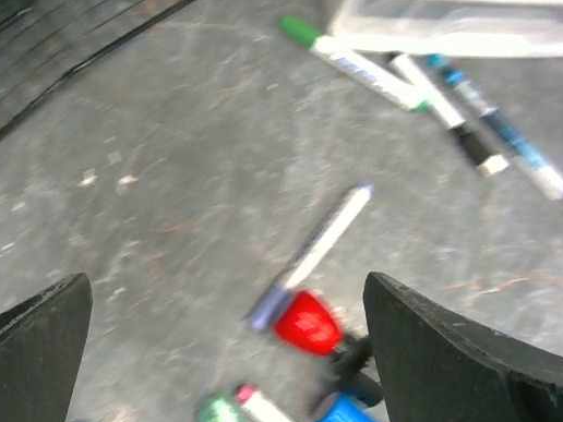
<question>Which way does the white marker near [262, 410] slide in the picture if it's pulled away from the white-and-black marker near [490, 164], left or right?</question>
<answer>Left.</answer>
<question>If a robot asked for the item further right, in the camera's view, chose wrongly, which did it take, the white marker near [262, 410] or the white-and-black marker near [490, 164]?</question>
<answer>The white marker.</answer>
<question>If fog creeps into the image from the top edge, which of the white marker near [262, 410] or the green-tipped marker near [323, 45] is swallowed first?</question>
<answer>The green-tipped marker.</answer>
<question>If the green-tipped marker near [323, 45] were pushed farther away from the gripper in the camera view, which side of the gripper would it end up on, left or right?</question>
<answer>Right.</answer>
